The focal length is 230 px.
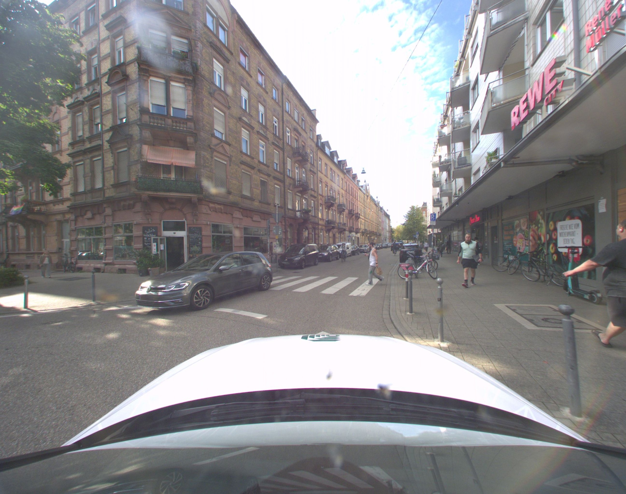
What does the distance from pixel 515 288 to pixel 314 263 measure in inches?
541

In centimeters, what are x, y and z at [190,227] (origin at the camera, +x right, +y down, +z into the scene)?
(-767, -107, 1413)

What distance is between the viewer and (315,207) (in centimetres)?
3216

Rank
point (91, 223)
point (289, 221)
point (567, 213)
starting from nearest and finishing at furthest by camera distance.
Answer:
point (567, 213) < point (91, 223) < point (289, 221)

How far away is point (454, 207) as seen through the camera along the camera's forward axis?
14.3m

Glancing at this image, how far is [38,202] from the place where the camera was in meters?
17.2

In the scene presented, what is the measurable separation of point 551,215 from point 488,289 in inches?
134

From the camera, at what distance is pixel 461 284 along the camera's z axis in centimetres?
784

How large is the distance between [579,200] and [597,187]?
0.90 m

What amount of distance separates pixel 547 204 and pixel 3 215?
37787mm

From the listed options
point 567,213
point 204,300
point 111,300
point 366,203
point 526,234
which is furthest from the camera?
point 366,203

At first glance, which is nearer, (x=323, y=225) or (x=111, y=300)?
(x=111, y=300)

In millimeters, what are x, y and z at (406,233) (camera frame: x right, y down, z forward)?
(30149, -3912, 79455)

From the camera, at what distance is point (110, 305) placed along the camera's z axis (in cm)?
687

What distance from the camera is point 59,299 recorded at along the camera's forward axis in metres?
7.92

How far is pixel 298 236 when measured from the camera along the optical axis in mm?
27700

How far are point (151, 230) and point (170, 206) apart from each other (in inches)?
67.6

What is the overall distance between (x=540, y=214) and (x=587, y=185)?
249 centimetres

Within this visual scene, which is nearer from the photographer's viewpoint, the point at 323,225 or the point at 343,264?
the point at 343,264

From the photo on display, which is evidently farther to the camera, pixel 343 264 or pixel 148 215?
pixel 343 264

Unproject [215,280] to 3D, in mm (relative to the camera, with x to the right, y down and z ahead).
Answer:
(-2672, 910, 6146)

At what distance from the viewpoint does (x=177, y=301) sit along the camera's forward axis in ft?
18.3

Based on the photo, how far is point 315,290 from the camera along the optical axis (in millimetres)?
8172
